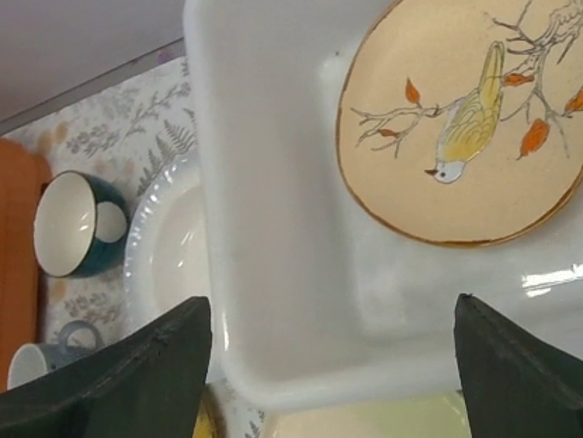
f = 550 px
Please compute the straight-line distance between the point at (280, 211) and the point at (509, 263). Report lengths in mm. around 162 mm
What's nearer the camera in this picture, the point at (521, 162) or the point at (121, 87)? the point at (521, 162)
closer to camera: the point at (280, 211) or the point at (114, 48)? the point at (280, 211)
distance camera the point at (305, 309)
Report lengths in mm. around 383 mm
